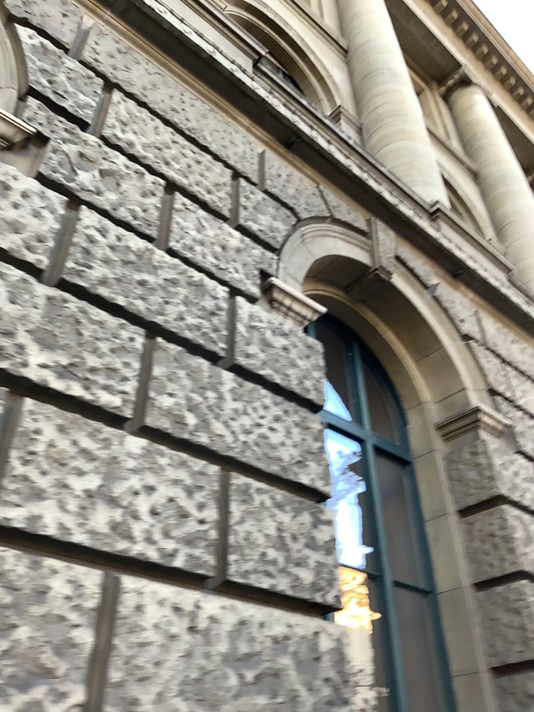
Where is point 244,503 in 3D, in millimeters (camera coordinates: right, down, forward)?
(-89, 649, 2502)

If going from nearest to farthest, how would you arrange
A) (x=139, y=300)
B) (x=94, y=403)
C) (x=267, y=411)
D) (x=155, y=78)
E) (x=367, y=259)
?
1. (x=94, y=403)
2. (x=139, y=300)
3. (x=267, y=411)
4. (x=155, y=78)
5. (x=367, y=259)

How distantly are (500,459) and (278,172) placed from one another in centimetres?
256

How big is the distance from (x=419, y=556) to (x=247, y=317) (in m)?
2.52

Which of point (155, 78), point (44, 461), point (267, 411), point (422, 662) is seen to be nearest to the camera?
point (44, 461)

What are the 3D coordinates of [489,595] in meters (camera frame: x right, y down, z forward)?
(1.42, 1.56, 3.78)

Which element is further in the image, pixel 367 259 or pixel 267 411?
pixel 367 259

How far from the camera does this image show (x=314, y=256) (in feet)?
13.9

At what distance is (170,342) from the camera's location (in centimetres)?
267

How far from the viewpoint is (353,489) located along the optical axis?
421 cm

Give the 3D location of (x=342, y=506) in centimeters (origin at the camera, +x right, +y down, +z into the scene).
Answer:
(53, 109, 414)

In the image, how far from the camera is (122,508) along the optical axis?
208cm

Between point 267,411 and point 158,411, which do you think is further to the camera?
point 267,411

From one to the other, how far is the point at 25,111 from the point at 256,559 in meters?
2.22

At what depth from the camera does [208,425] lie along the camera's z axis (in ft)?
8.43

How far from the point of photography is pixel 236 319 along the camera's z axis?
10.1ft

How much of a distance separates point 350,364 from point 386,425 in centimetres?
59

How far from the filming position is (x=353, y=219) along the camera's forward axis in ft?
15.5

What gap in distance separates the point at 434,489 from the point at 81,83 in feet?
11.5

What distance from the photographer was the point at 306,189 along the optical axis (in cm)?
441

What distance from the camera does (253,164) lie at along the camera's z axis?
403 centimetres

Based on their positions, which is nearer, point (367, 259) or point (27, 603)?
point (27, 603)

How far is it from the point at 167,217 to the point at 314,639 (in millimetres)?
2091
